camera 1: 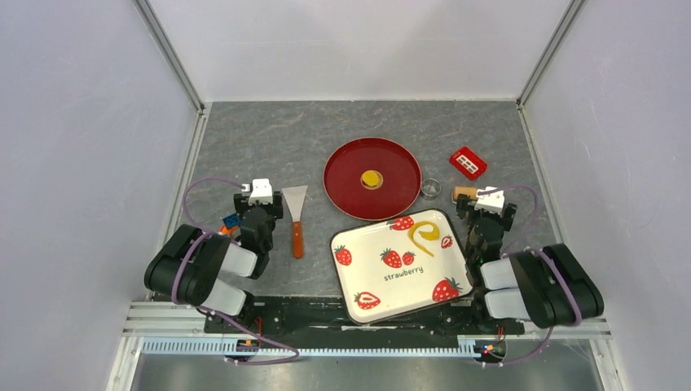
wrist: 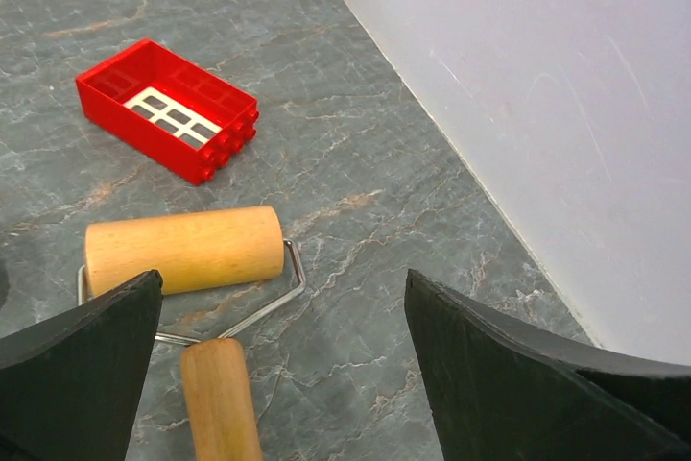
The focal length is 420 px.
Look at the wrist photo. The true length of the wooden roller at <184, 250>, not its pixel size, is 0.09 meters.
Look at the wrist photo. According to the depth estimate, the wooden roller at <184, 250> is 0.20 meters from the camera.
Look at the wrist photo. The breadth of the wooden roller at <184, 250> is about 0.04 meters.
